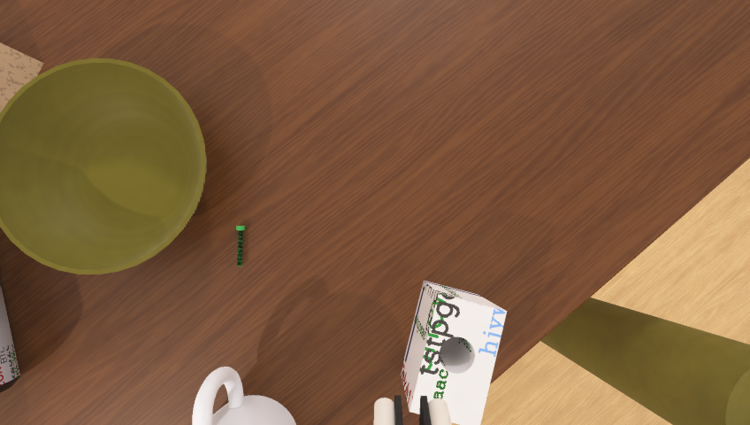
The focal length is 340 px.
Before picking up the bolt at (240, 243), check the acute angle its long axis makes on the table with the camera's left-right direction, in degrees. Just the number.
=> 90
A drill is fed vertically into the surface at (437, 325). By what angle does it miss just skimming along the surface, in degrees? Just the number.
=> 90
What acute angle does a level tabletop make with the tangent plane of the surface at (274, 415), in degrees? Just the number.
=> 84
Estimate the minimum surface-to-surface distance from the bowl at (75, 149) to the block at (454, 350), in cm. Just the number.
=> 16.0
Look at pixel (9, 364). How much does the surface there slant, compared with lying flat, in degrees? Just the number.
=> 70
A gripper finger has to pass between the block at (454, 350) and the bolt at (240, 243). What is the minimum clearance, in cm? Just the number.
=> 13.3
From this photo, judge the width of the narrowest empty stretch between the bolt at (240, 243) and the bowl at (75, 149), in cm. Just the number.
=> 3.1
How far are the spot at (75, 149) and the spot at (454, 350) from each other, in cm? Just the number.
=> 30.7
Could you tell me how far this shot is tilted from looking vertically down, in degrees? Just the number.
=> 3
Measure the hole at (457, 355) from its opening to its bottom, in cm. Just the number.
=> 3.4
